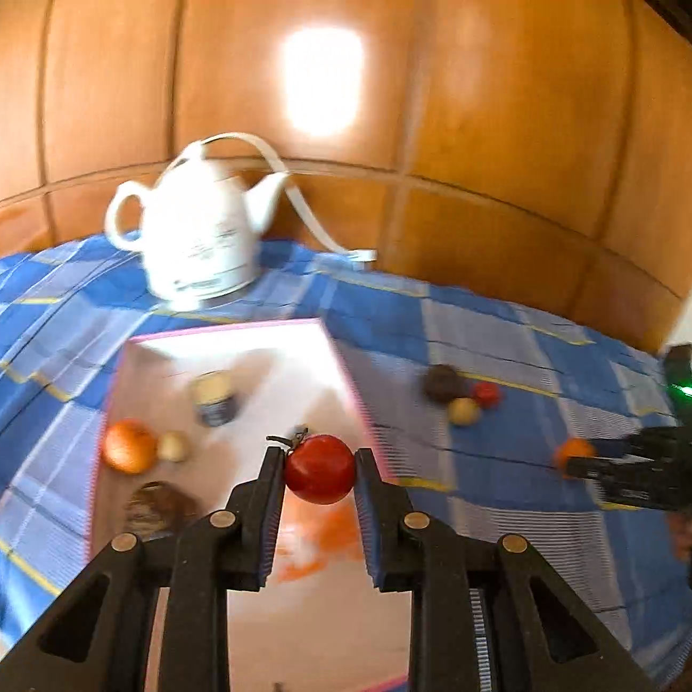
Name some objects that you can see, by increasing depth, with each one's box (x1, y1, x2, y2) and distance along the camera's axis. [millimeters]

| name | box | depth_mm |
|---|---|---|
| white tray | [90, 320, 410, 692] | 143 |
| dark brown round object | [123, 481, 199, 540] | 164 |
| small beige ball | [158, 431, 190, 463] | 206 |
| small jar | [191, 370, 237, 427] | 231 |
| small beige ball | [448, 398, 481, 426] | 266 |
| dark brown round object | [422, 364, 466, 405] | 288 |
| small red ball | [472, 381, 502, 409] | 290 |
| white electric kettle | [105, 133, 375, 310] | 318 |

